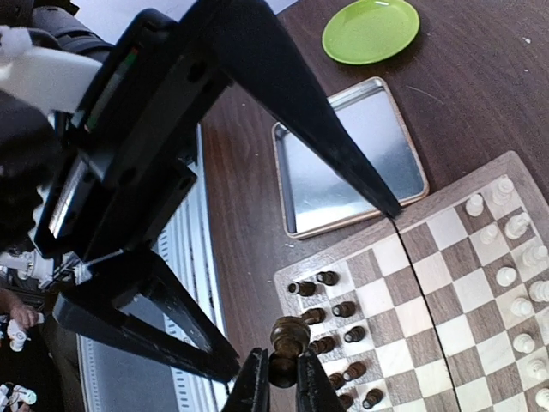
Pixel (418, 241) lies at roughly 245 millimetres from the camera.
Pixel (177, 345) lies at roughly 104 millimetres from the camera.
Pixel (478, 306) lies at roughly 198 millimetres from the camera.
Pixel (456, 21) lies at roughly 299 millimetres from the camera.
